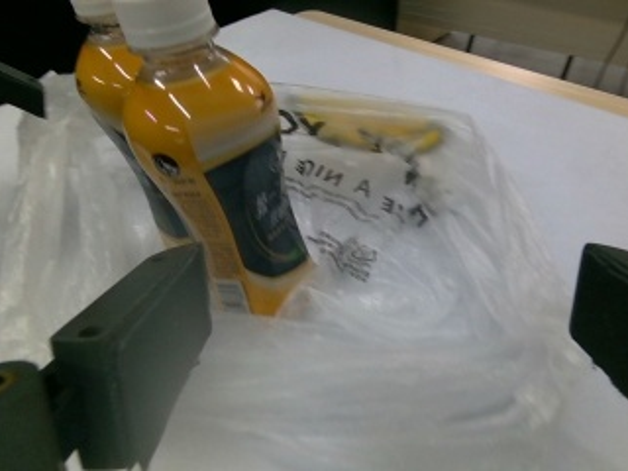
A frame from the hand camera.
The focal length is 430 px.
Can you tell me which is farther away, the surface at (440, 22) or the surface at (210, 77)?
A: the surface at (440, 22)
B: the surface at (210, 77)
A
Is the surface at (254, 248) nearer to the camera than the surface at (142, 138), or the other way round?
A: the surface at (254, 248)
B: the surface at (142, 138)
B
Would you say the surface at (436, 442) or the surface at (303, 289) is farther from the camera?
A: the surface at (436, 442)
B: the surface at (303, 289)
B
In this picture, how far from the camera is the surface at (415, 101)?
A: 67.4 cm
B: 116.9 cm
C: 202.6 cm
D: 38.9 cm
D
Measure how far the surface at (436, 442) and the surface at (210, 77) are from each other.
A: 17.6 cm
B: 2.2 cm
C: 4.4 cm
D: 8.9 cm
A
